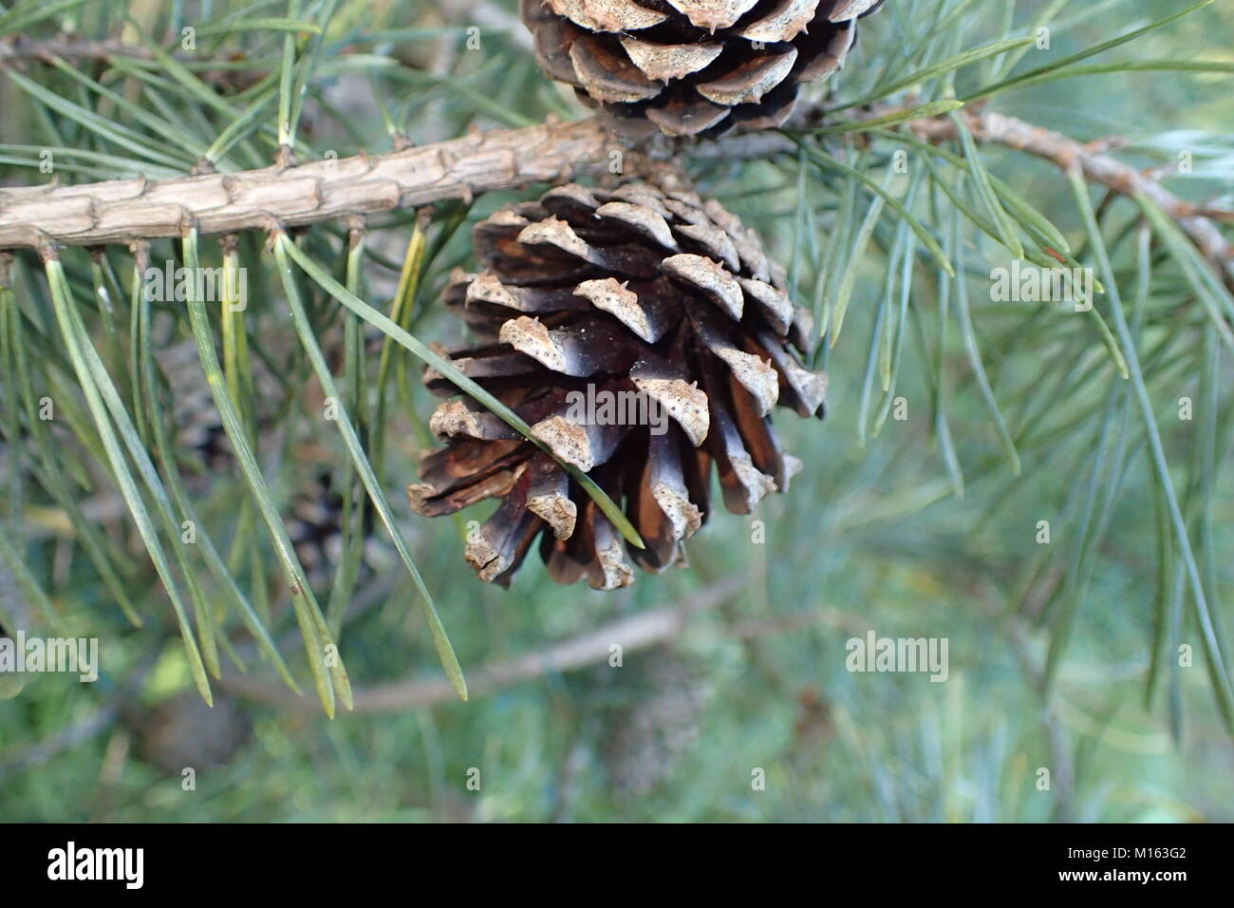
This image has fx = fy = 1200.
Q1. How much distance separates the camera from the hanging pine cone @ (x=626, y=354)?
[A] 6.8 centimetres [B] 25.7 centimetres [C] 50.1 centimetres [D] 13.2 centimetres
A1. [D]

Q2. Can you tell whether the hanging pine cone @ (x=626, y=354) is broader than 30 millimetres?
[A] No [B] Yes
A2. [B]

